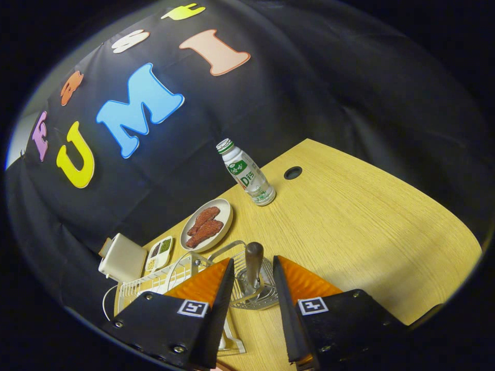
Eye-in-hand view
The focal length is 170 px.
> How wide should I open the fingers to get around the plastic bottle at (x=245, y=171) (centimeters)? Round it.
Around 6 centimeters, I'd say.
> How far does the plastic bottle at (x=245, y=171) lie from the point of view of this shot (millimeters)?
It's 346 millimeters away.
